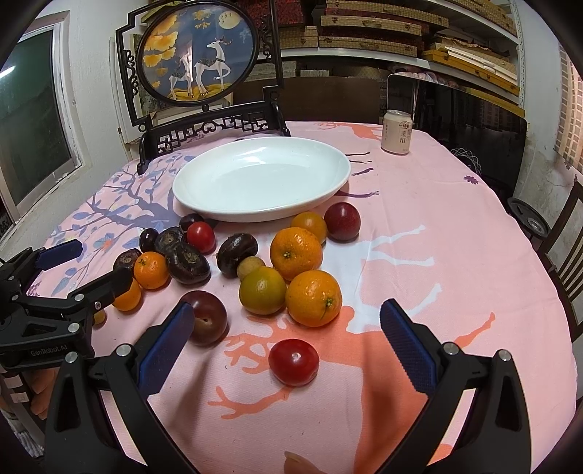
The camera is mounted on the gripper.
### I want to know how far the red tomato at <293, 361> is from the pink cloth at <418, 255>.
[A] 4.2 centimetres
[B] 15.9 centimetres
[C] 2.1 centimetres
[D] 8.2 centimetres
[B]

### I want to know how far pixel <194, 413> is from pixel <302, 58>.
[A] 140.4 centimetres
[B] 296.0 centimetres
[A]

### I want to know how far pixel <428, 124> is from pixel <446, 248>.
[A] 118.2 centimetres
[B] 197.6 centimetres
[A]

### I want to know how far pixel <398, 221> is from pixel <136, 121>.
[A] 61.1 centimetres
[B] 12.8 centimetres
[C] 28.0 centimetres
[A]

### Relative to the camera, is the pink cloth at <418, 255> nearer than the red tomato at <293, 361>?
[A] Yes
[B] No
[B]

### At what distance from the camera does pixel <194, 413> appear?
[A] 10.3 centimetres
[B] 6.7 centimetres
[A]

